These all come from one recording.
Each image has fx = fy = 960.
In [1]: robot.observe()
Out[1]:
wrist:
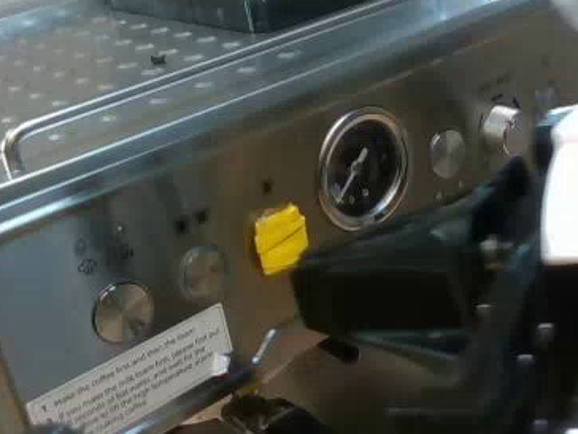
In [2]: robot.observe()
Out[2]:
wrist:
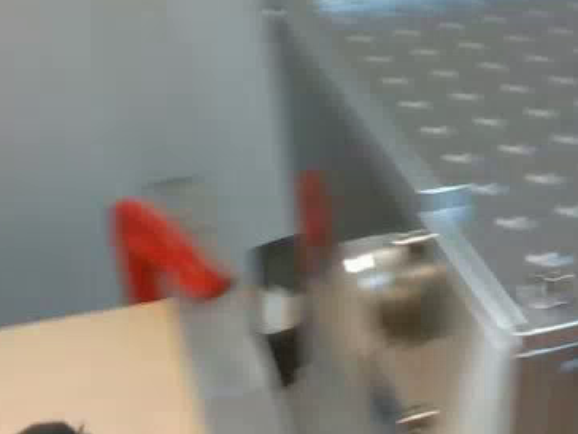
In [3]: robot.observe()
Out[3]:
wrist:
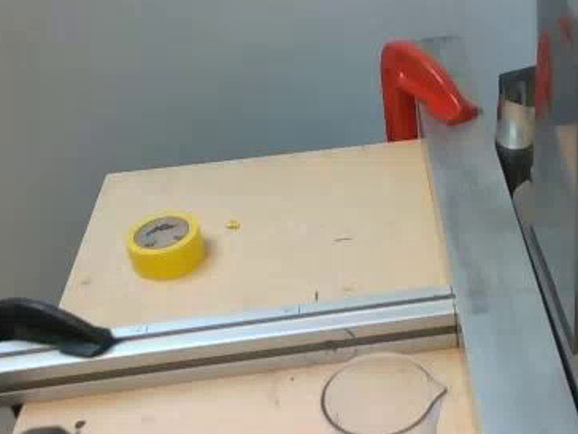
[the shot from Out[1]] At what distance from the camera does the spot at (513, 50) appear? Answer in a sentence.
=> That's 39 centimetres.
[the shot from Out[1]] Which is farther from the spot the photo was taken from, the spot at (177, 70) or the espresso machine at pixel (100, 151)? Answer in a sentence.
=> The more distant is the spot at (177, 70).
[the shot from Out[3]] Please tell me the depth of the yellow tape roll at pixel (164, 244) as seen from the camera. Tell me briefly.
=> 73 centimetres, roughly.
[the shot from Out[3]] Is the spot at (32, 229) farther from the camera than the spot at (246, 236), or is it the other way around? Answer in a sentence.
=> The spot at (32, 229) is deeper.
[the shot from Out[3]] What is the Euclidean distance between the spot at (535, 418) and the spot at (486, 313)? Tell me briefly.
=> Straight line: 9 centimetres.
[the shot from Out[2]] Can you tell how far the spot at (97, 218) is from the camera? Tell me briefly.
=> About 80 centimetres from the camera.
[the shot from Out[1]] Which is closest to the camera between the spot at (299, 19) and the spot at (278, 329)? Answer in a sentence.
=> I'd say the spot at (278, 329).
